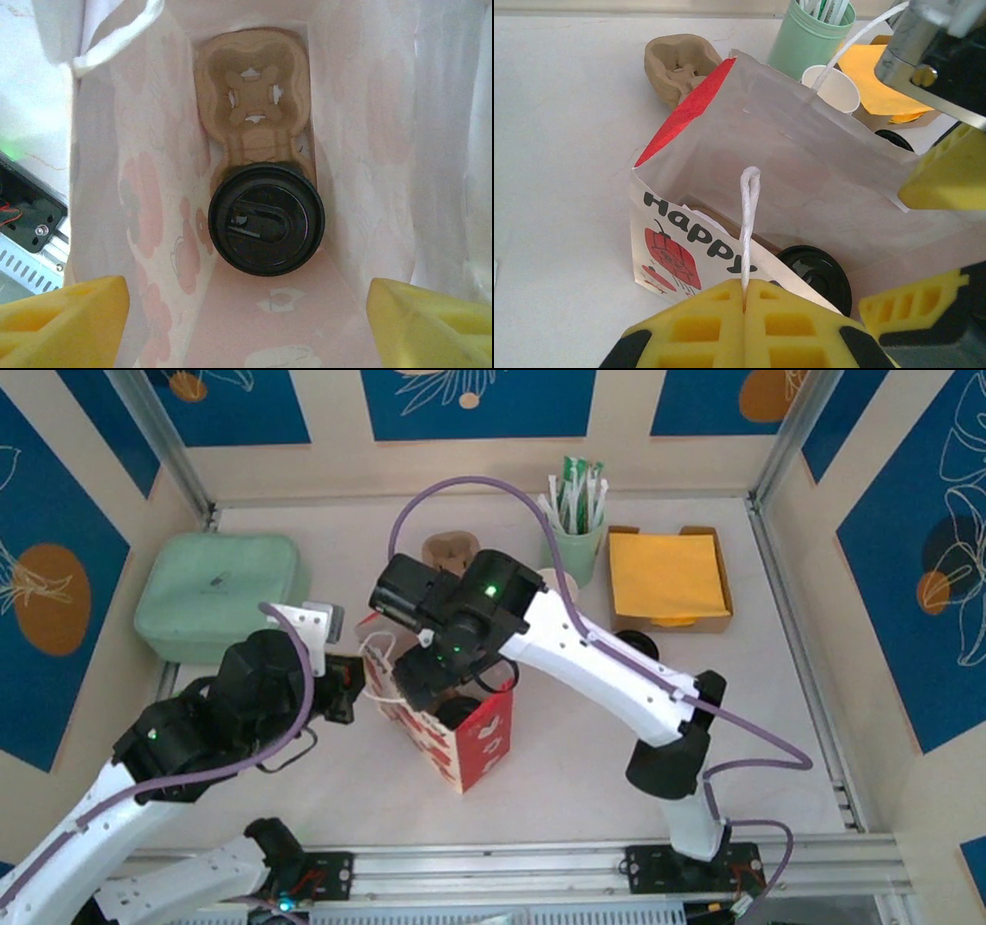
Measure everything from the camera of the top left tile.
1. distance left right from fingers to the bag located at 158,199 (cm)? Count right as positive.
-5.0
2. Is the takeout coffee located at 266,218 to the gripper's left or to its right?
right
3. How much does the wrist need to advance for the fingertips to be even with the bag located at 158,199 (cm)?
7.6
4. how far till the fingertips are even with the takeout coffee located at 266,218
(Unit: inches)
4.5
